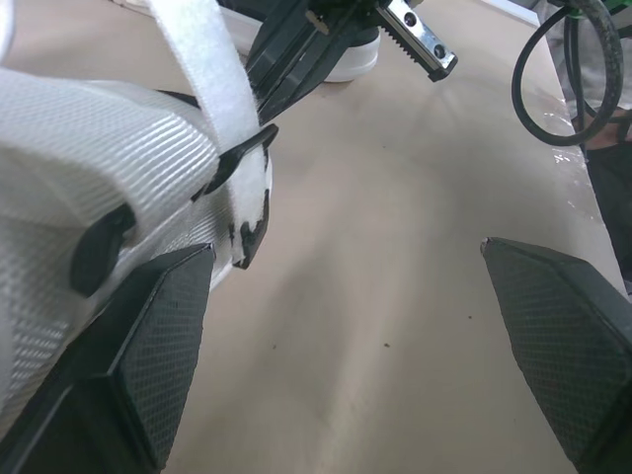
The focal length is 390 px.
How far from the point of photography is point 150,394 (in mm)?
63

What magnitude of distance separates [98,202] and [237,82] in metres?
0.042

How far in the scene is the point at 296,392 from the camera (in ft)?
0.420

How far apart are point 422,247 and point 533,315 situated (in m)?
0.107

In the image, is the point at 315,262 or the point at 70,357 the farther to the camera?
the point at 315,262

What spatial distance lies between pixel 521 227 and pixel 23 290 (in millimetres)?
228

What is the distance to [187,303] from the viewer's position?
0.080m

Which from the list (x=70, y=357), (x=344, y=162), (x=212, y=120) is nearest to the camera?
(x=70, y=357)

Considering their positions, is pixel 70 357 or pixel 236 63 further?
pixel 236 63

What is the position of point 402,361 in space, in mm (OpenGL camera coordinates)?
(31, -49, -146)

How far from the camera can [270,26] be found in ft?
0.496

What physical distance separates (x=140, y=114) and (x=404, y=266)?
0.130 metres

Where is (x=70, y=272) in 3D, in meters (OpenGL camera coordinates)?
(-0.044, -0.007, -0.067)

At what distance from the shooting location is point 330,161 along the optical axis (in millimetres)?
209

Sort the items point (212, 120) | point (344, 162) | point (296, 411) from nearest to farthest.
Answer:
point (212, 120)
point (296, 411)
point (344, 162)

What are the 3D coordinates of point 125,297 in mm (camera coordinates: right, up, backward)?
(-34, -12, -67)

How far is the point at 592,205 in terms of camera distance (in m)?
0.255

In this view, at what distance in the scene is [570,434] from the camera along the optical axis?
0.218 feet

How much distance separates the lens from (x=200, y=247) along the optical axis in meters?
0.093

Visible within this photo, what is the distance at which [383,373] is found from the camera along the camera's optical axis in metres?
0.141

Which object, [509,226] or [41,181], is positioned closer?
[41,181]

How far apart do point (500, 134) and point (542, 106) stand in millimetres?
83

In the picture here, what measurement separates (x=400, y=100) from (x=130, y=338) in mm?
258
